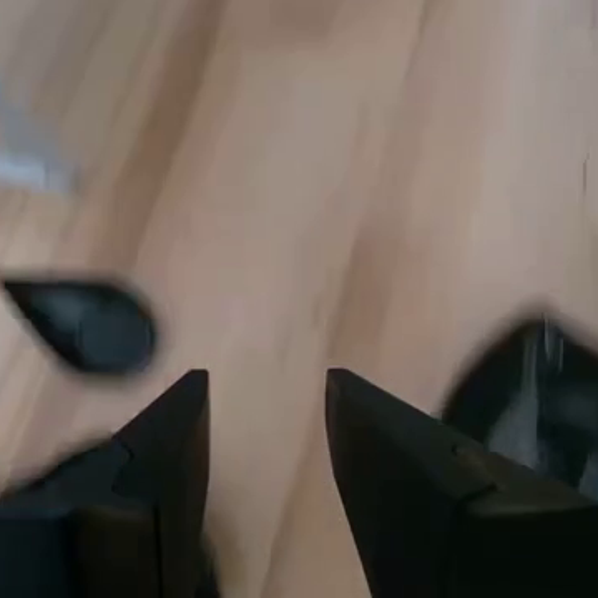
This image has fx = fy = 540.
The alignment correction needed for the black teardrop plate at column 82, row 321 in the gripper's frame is 8 cm to the left and 4 cm down.
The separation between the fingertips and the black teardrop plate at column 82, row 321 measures 17 cm.
